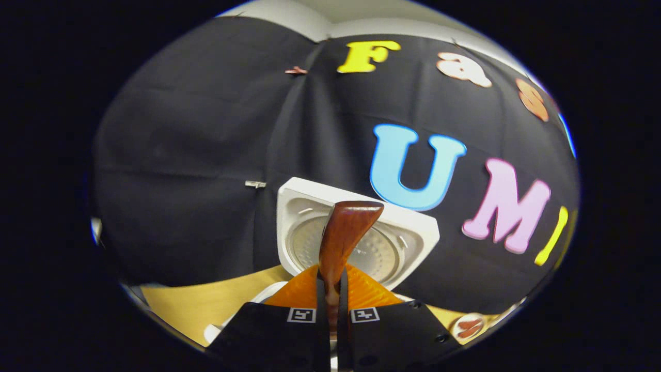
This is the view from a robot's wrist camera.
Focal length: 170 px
Depth ordering question: the spot at pixel (465, 145) in front of the spot at pixel (413, 278) relative to the camera? Yes or no? Yes
How far back from the lens is the spot at pixel (445, 259)? Roughly 450 mm
Work out how far the spot at pixel (289, 171) is from the camera's viewpoint. Roughly 775 mm
Is the spot at pixel (310, 213) or is the spot at pixel (435, 196) the farther one from the camera? The spot at pixel (435, 196)
If I'm looking through this camera, how far away is the spot at pixel (438, 216)? Roughly 483 mm
